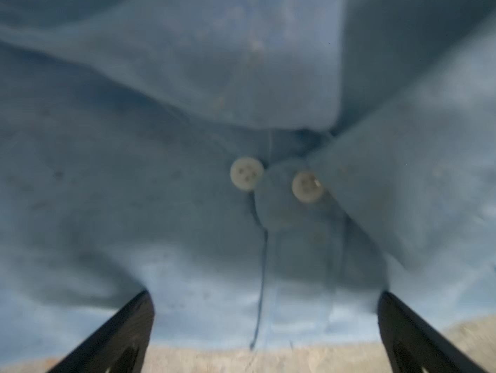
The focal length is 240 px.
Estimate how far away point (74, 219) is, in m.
0.084
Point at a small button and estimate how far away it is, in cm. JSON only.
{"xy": [247, 169], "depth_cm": 8.6}
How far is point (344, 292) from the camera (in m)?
0.095
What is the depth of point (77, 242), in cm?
8.5
